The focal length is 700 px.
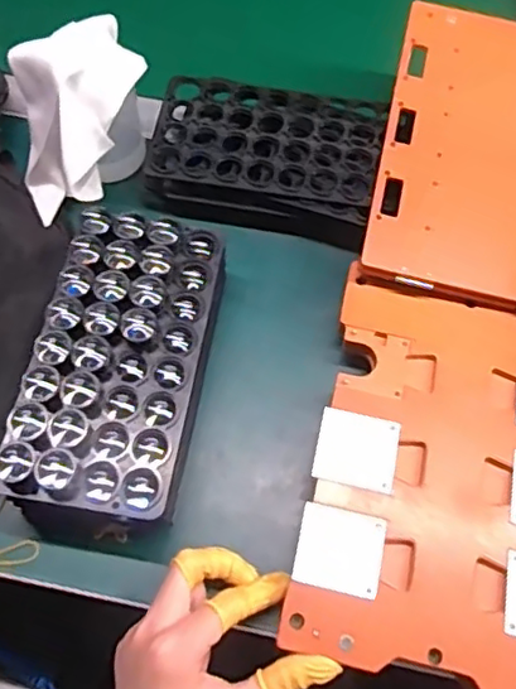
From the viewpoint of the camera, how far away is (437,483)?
0.432 m

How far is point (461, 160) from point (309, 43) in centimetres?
49.7

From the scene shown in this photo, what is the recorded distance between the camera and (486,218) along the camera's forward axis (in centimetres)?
48.2

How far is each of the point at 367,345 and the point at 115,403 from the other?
6.63 inches

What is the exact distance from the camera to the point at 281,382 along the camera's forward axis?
50.2cm

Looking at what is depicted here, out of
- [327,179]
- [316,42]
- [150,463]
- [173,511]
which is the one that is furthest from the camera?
[316,42]

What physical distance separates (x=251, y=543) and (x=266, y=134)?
0.294 metres

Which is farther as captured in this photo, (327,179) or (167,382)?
(327,179)

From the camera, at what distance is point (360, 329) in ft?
1.556

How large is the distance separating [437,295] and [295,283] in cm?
11.1

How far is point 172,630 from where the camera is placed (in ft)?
1.273

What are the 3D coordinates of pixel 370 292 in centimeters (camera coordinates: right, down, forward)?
(7.7, -3.7, 48.4)

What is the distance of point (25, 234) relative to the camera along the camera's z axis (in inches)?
20.58

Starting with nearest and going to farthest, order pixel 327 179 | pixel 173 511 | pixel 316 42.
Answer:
pixel 173 511, pixel 327 179, pixel 316 42

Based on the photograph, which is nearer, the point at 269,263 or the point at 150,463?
the point at 150,463

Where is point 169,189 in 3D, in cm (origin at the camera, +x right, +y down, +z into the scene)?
(-6.7, -11.8, 53.0)

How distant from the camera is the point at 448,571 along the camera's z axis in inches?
16.27

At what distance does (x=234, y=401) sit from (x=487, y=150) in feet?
0.837

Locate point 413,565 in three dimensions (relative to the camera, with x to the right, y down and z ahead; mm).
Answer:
(89, 126, 414)

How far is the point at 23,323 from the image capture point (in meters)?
0.506

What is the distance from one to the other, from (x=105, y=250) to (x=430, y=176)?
23.1 cm

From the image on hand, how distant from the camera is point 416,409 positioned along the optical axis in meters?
0.452
